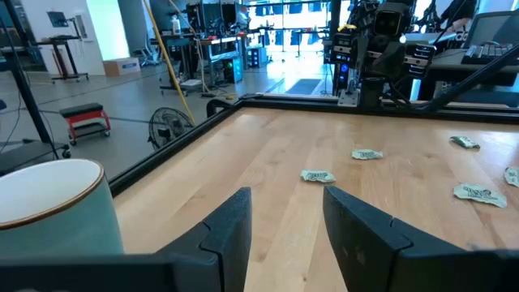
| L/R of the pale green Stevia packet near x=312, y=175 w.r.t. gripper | right |
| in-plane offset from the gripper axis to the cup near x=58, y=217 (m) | 0.15 left, 0.05 down |
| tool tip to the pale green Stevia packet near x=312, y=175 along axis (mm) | 280 |
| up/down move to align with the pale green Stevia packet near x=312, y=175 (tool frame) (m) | 0.13 down |
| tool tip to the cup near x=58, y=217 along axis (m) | 0.06 |
